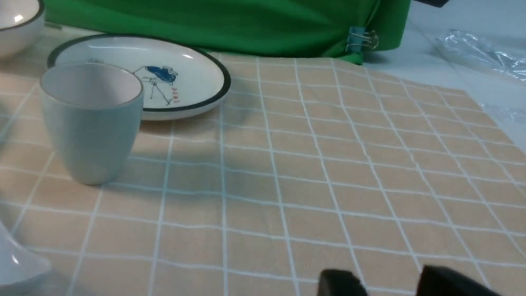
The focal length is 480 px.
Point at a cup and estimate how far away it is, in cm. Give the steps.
Location: (91, 91)
Edge pixels: (90, 62), (97, 184)
Apparent size = √((97 - 90)² + (184 - 62)²) = 122 px
True size ≈ 9.5 cm
Distance = focal length × true size / apparent size = 480 × 9.5 / 122 = 37.4 cm
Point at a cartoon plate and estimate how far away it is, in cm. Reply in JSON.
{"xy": [185, 77], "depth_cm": 54.2}
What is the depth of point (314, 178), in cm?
43.0
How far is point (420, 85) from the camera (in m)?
0.642
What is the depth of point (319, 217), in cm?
38.6
